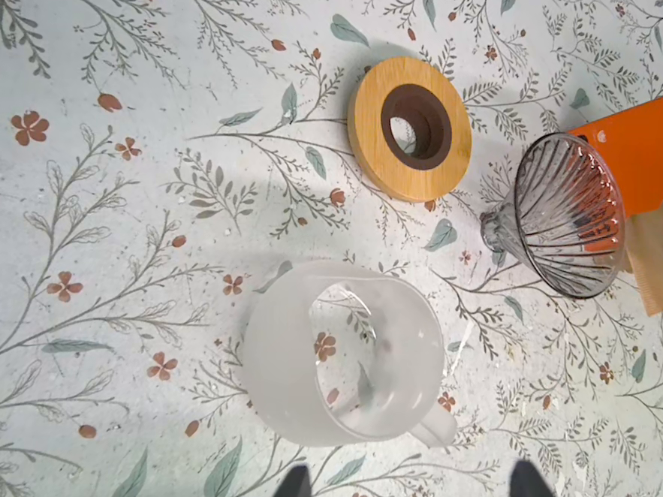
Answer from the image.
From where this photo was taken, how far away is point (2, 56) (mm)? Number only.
286
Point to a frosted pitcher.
(343, 354)
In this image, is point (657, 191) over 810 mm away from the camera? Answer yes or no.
no
